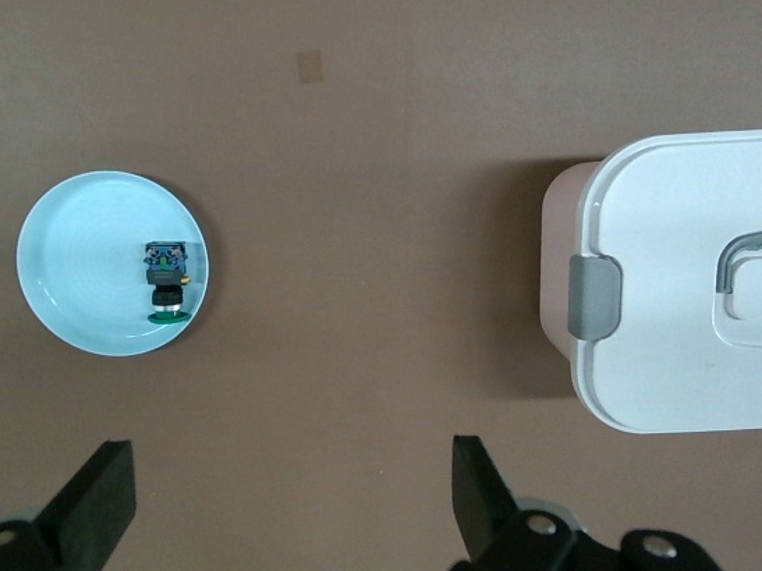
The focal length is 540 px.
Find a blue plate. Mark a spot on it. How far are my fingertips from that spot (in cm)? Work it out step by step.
Where the fingertips would meet: at (296, 446), depth ≈ 16.4 cm
Blue plate: at (85, 233), depth ≈ 53.2 cm
Forward = object depth - fingertip depth = 53.2 - 16.4 = 36.8 cm
Right of the fingertips ≈ -23.2 cm
Down from the fingertips ≈ -7.2 cm
Distance = √(forward² + right² + down²) = √(36.8² + (-23.2)² + (-7.2)²) = 44.1 cm
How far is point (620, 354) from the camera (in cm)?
40.9
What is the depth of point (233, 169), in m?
0.529
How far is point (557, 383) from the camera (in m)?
0.577
